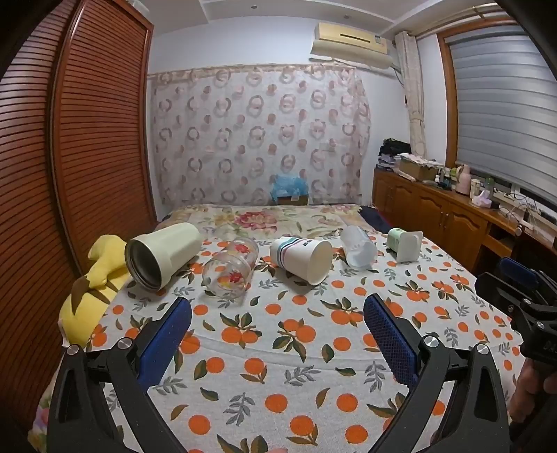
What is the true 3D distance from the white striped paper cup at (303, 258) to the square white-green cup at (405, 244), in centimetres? Approximately 22.8 cm.
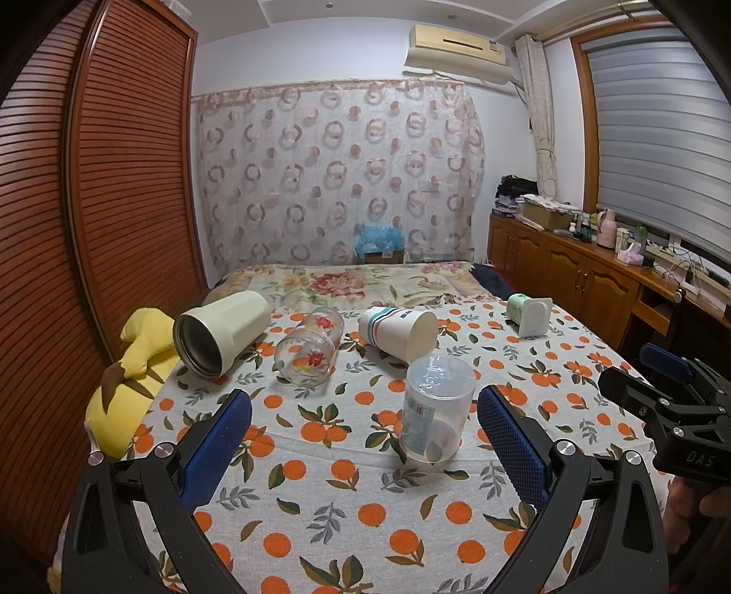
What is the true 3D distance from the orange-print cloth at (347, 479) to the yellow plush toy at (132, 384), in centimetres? Approximately 47.8 cm.
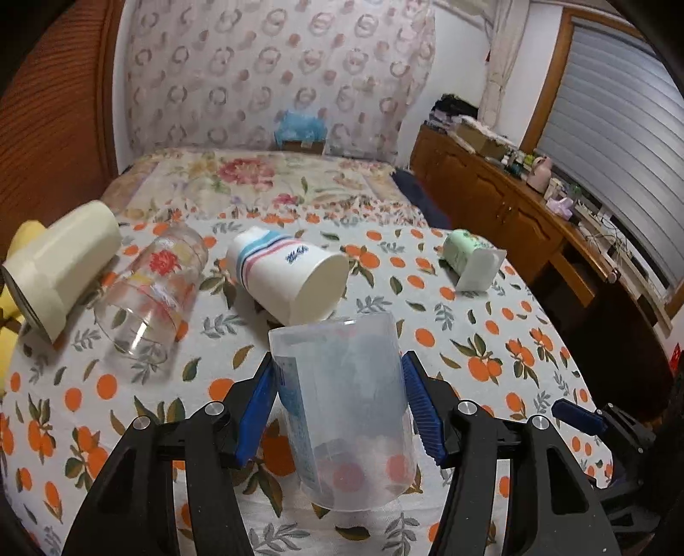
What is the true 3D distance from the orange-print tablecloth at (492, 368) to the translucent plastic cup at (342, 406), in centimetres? Approximately 20.6 cm.
